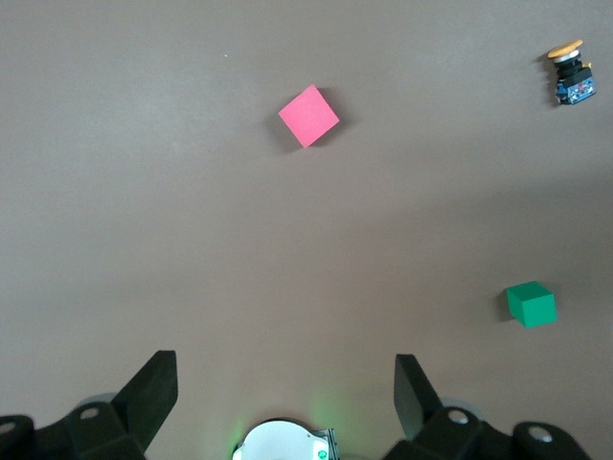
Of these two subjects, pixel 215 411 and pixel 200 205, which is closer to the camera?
pixel 200 205

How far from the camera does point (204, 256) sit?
61.5 cm

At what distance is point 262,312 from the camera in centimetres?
64.3

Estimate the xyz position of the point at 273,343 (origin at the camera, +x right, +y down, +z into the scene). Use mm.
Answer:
(-64, 195, 660)

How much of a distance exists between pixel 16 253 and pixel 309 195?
504 millimetres

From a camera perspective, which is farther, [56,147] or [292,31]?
[56,147]

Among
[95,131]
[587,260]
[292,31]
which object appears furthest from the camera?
[587,260]

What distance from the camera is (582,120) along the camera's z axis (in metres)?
0.54

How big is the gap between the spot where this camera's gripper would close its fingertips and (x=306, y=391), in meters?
0.57

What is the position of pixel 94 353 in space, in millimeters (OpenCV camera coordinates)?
(-393, 217, 672)

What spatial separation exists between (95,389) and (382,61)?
76.0cm

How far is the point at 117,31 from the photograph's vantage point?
52.1cm

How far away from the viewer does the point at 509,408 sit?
69.2 cm

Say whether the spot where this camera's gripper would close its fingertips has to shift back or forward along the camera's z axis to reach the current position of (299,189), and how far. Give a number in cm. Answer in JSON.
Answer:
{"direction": "forward", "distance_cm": 41.6}

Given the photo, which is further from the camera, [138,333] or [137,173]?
[138,333]

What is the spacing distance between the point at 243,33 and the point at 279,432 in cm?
67.5

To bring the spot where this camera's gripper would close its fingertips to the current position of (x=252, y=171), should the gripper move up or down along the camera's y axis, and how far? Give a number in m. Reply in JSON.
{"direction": "up", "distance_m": 0.160}

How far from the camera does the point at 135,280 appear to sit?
0.63 meters

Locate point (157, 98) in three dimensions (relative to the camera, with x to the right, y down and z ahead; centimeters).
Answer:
(-22.5, -20.1, 54.5)

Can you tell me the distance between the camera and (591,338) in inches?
25.44

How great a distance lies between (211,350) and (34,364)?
13.21 inches

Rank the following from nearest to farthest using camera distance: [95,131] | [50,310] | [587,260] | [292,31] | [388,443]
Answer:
[292,31] < [95,131] < [587,260] < [50,310] < [388,443]

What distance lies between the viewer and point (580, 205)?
1.903ft

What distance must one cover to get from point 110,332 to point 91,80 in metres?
0.42

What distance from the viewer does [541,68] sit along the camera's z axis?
20.69 inches

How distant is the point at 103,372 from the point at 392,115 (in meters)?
0.68

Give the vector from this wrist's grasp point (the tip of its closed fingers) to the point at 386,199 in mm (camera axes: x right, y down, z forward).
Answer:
(131, -116, 419)
